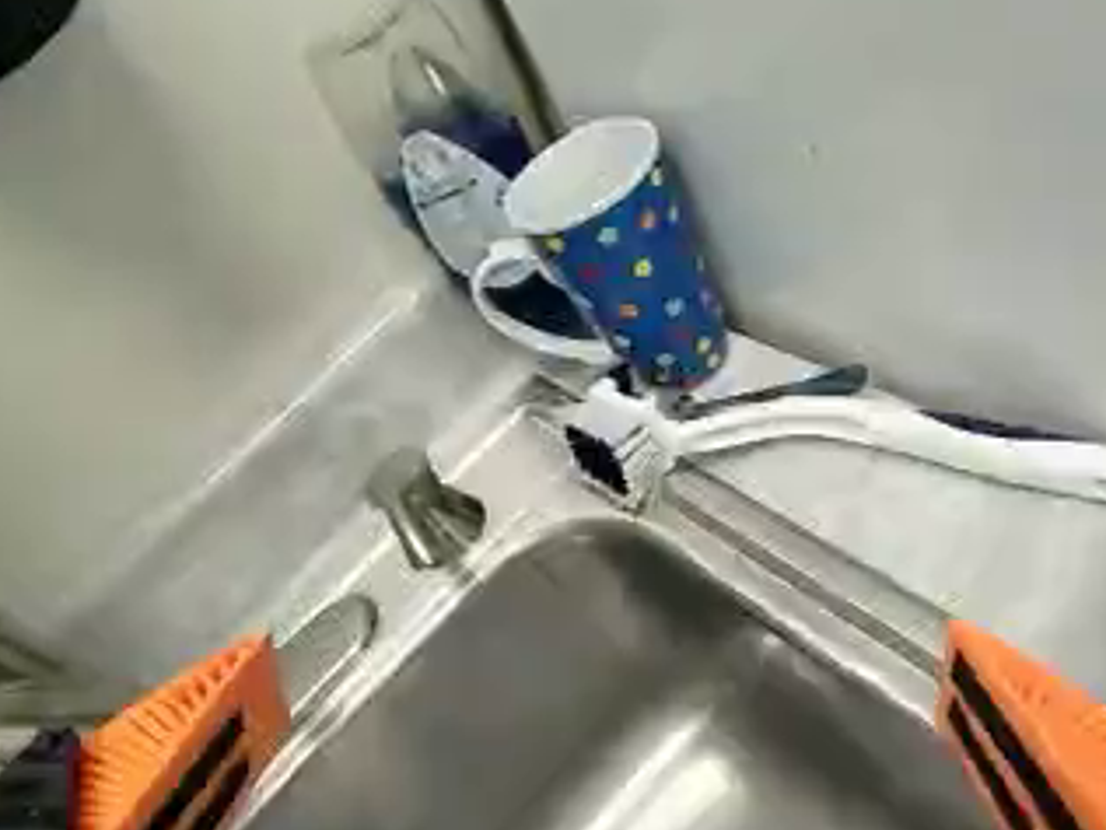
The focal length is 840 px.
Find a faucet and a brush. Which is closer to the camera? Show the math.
Faucet: at (435, 520), depth ≈ 49.6 cm
Brush: at (621, 439), depth ≈ 43.6 cm
Compare the depths: 43.6 < 49.6
Answer: brush
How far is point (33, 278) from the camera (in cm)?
43.2
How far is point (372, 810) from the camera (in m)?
0.491
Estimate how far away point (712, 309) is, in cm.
48.4
